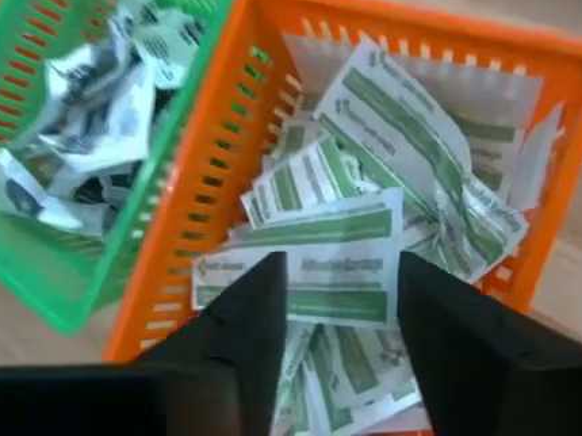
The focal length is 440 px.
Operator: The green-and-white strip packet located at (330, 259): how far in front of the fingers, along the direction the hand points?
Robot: about 13 mm
